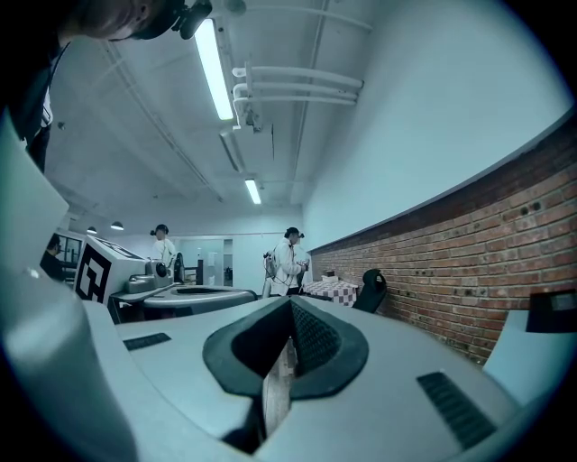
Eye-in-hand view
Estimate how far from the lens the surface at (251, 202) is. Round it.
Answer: around 466 centimeters
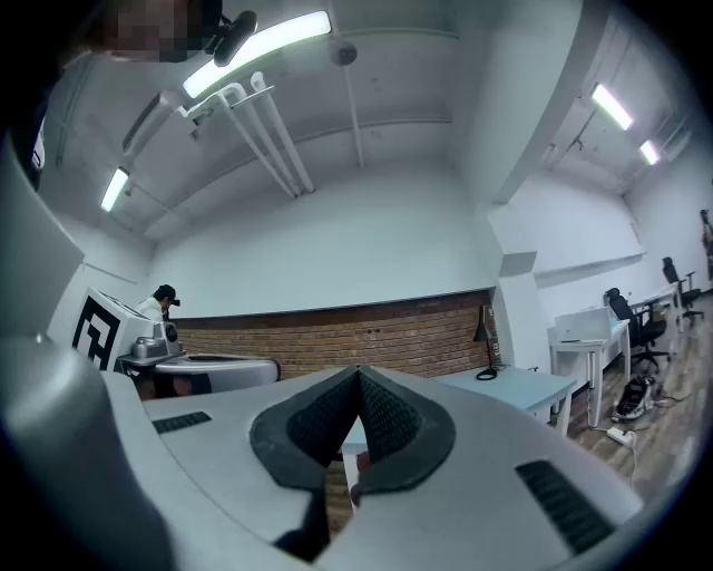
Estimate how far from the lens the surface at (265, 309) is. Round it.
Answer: around 147 centimeters
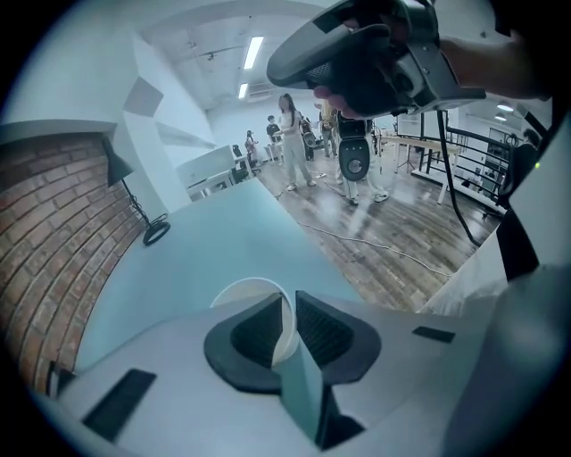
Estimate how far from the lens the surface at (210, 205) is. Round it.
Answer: around 57 centimeters
